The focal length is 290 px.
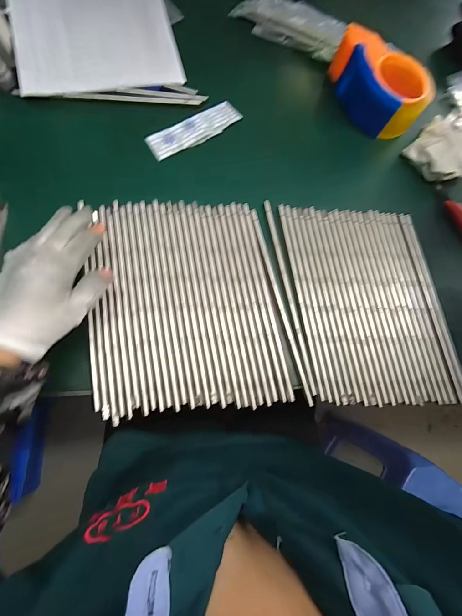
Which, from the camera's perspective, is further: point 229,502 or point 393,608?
point 229,502

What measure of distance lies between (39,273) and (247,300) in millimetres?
207

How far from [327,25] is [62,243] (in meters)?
0.50

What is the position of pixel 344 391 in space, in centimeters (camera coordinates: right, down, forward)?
(12.7, 9.3, 32.3)

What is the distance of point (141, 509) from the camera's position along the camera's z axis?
0.742 ft

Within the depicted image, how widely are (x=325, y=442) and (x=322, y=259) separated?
69.2 centimetres

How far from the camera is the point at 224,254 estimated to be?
1.154 ft

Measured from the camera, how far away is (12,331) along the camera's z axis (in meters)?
0.24

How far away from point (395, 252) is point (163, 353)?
0.32m

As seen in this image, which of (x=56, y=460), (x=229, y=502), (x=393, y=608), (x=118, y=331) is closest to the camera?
(x=393, y=608)

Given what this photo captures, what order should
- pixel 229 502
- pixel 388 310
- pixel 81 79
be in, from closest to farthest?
pixel 229 502 < pixel 388 310 < pixel 81 79

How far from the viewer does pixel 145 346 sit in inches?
12.45

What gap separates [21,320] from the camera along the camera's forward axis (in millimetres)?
240

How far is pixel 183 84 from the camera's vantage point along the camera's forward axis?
409 millimetres

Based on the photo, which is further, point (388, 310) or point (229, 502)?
point (388, 310)

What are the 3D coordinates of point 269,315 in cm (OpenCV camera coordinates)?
(4.5, 0.8, 33.8)

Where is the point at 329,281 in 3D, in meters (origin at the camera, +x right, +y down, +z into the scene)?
(0.121, -0.032, 0.355)

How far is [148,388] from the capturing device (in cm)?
30.6

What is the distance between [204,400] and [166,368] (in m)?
0.05

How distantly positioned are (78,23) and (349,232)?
0.48 m

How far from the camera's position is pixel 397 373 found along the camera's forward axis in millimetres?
333

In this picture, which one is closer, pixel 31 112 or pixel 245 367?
pixel 245 367

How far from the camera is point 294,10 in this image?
17.28 inches
